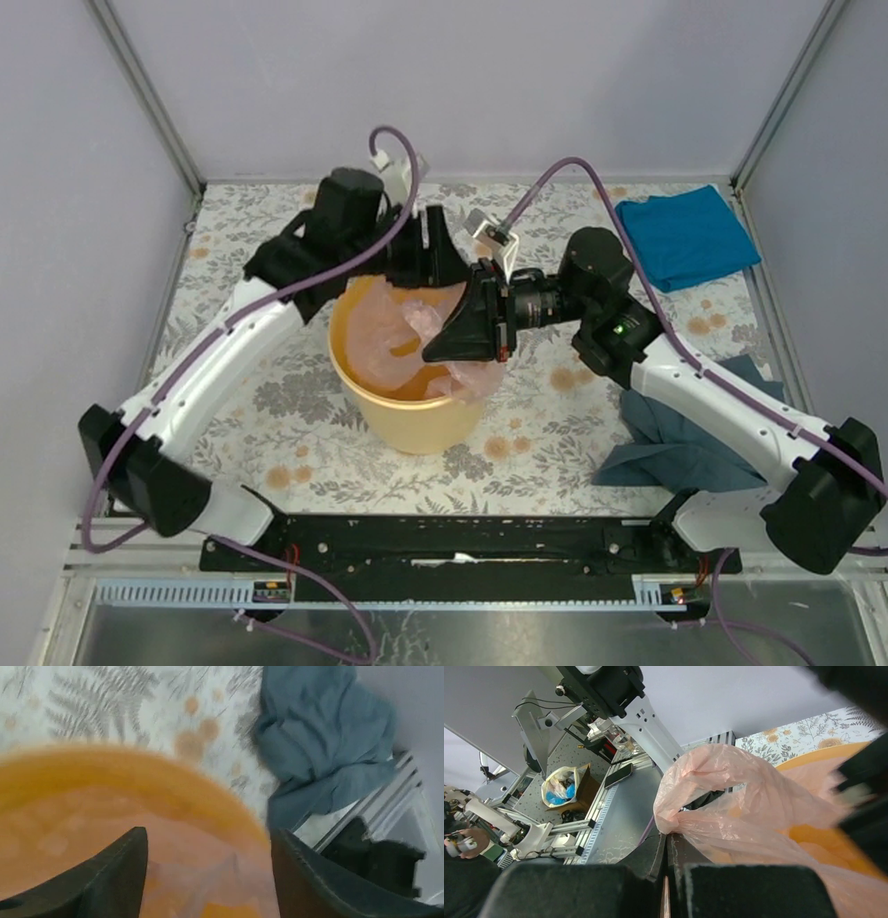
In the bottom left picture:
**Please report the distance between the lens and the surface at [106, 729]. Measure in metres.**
0.42 metres

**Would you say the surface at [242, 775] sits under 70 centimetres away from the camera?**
Yes

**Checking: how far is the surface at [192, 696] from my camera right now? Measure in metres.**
0.49 metres

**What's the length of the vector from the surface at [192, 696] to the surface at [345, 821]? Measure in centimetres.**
34 centimetres

